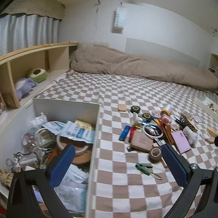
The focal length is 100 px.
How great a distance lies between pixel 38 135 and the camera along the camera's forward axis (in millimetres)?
251

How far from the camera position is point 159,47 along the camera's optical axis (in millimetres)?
1019

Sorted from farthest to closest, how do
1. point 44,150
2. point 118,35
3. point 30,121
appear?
1. point 118,35
2. point 30,121
3. point 44,150

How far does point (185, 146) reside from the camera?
29.0 cm

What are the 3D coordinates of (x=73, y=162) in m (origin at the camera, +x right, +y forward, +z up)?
(-0.083, 0.203, -0.120)

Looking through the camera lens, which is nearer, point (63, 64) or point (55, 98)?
point (55, 98)

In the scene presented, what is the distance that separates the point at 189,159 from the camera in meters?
0.25

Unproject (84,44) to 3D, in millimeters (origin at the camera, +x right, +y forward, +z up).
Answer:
(-295, 988, 739)

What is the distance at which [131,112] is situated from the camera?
487 mm

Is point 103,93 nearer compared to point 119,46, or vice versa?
point 103,93

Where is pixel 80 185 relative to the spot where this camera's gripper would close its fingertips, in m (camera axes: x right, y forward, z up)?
(-0.065, 0.014, -0.091)

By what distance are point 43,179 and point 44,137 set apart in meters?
0.26

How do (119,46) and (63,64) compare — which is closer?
(63,64)

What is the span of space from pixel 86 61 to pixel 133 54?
23.61 inches

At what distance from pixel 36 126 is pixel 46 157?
0.13 metres

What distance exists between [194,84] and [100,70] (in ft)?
3.44

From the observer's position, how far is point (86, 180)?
0.16 metres

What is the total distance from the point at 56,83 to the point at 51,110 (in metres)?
0.45

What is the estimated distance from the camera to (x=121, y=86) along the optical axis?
72.2 centimetres

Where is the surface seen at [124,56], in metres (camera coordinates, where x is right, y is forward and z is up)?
(0.156, 0.967, 0.542)

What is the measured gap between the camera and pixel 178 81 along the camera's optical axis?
90.3 cm

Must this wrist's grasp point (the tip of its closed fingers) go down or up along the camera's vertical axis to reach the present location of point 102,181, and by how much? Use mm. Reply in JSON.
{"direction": "down", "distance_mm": 140}

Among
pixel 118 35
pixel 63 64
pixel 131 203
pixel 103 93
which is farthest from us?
pixel 118 35

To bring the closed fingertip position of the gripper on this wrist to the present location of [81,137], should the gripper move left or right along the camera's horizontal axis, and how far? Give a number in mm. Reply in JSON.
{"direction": "left", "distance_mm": 83}

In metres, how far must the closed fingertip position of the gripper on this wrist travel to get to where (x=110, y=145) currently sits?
0.21

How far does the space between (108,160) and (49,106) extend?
0.860ft

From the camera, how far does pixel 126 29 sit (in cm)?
95.2
